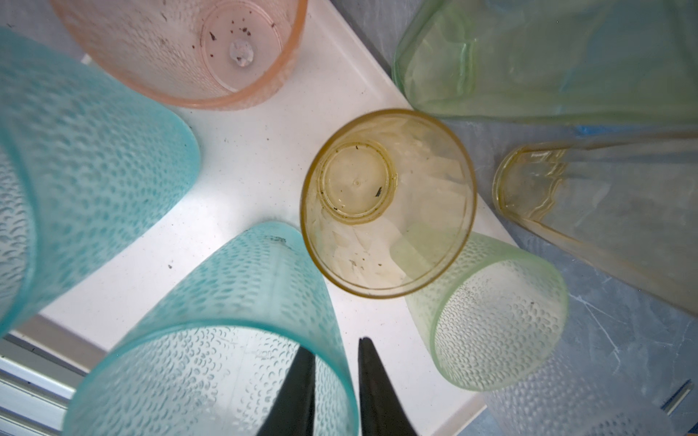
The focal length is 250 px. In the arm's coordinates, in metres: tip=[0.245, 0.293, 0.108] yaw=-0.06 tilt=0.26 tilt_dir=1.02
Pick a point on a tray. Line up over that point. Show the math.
Tray: pixel (249, 166)
Spot straight below the gripper: (323, 252)
Offset right in the image: about -0.047 m
Offset up in the image: about 0.059 m
Image right, in the arm's axes = (cos(yaw), sin(yaw)) = (cos(-0.06), sin(-0.06)) = (0.998, -0.060)
Image up, in the arm's axes = (-sin(yaw), cos(yaw)) = (0.060, 0.998)
Move = offset right * image right + offset up * image up = -0.047 * (0.998, -0.060) + 0.059 * (0.060, 0.998) = (-0.043, 0.062) m
Goal = tip + move = (0.245, 0.293) + (-0.043, 0.062) = (0.202, 0.355) m
Distance to move = sqrt((-0.043)^2 + 0.062^2) = 0.075 m
Already lined up (within 0.02 m)? 0.075 >= 0.02, so no
